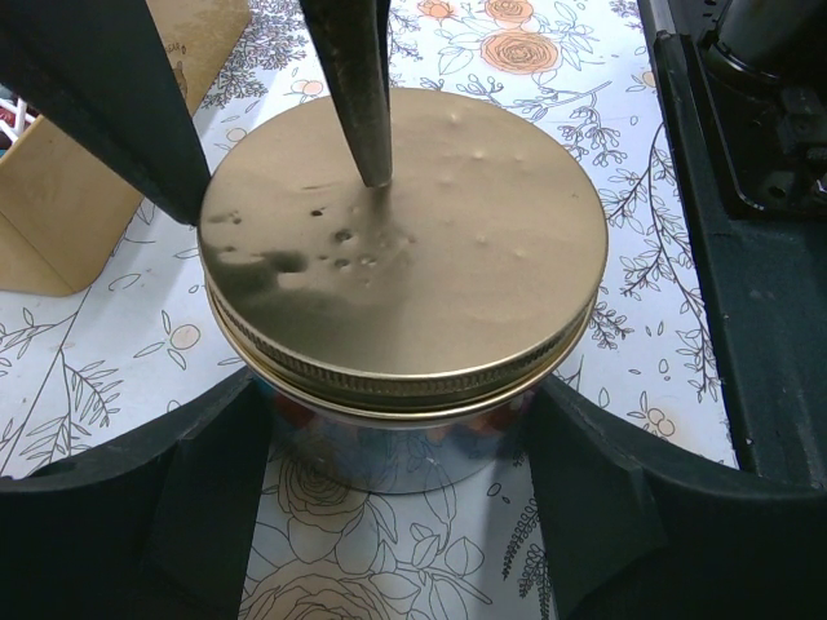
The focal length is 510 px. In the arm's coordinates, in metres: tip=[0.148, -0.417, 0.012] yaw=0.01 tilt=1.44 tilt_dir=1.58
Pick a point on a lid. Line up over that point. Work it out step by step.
Lid: at (423, 291)
Spot straight below the gripper: (398, 376)
Error right in the picture ≈ 0.003 m
Error up in the picture ≈ -0.013 m, after correcting for the viewing angle (in raw pixels, the point is above the landing spot)
Picture right, in the arm's axes = (cos(yaw), sin(yaw)) = (cos(0.01), sin(0.01)) = (1.000, 0.010)
Picture up, in the arm's axes = (-sin(yaw), cos(yaw)) = (-0.010, 1.000)
Move = error right · picture right + error up · picture up = 0.003 · (1.000, 0.010) + (-0.013) · (-0.010, 1.000) = (0.003, -0.013) m
Goal = tip + move = (0.148, -0.417) + (0.003, -0.013) = (0.151, -0.430) m
Distance to move = √(0.003² + (-0.013)²) = 0.013 m
Lined up already (within 0.02 m)? 0.013 < 0.02, so yes
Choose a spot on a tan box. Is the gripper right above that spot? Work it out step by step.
Tan box: at (67, 207)
Spot straight below the gripper: (398, 376)
Error right in the picture ≈ -0.104 m
Error up in the picture ≈ 0.047 m
Picture right, in the arm's axes = (cos(yaw), sin(yaw)) = (cos(0.01), sin(0.01)) = (1.000, 0.010)
Picture up, in the arm's axes = (-sin(yaw), cos(yaw)) = (-0.010, 1.000)
Move = error right · picture right + error up · picture up = -0.104 · (1.000, 0.010) + 0.047 · (-0.010, 1.000) = (-0.104, 0.046) m
Goal = tip + move = (0.148, -0.417) + (-0.104, 0.046) = (0.044, -0.371) m
Distance to move = √((-0.104)² + 0.046²) = 0.114 m
Lined up (within 0.02 m)? 0.114 ≥ 0.02, so no
